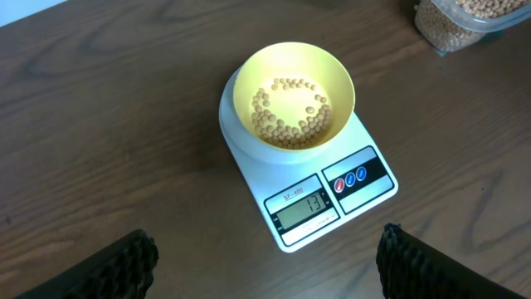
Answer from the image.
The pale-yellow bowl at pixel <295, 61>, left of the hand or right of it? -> Right
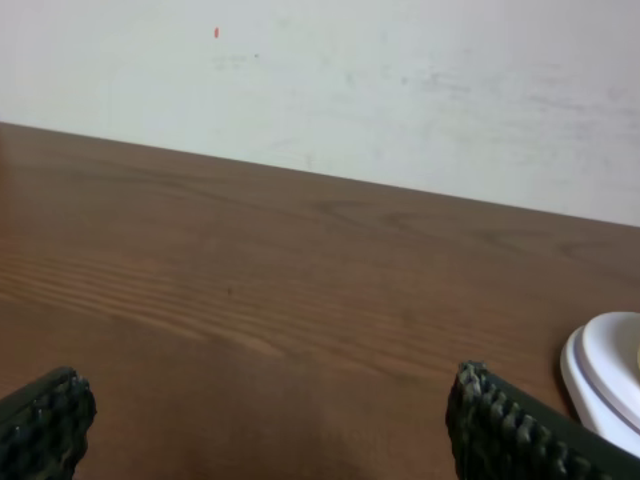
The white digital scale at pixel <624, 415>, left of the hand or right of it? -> Right
